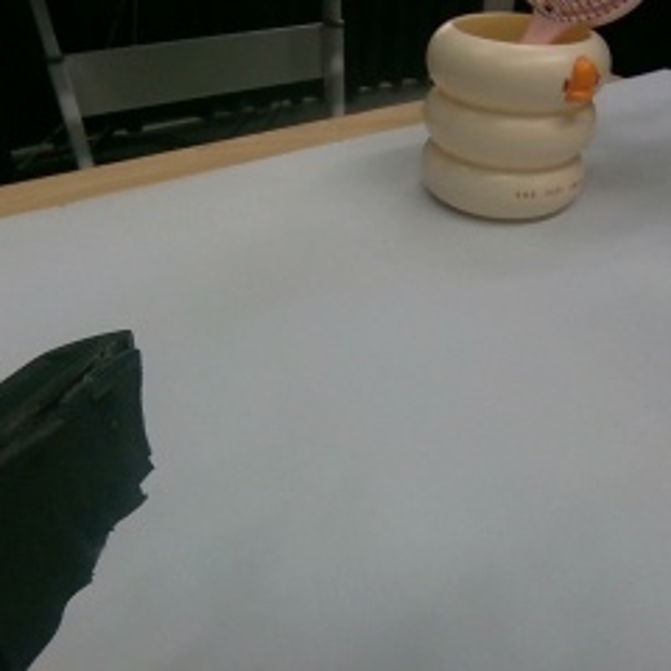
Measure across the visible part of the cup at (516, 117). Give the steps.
Physical size ≈ 9.7 cm
Endpoints: (423, 109), (593, 124)
Size in pixels = √((593 − 423)² + (124 − 109)²) = 171 px
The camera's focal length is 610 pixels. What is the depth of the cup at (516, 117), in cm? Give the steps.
Distance from the camera = focal length × physical size / size in pixels = 610 × 9.7 / 171 = 34.6 cm
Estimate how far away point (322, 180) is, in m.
0.41
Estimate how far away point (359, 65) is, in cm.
238.0
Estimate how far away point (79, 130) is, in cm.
153.8
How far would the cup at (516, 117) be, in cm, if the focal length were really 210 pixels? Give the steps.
Distance from the camera = focal length × physical size / size in pixels = 210 × 9.7 / 171 = 11.9 cm
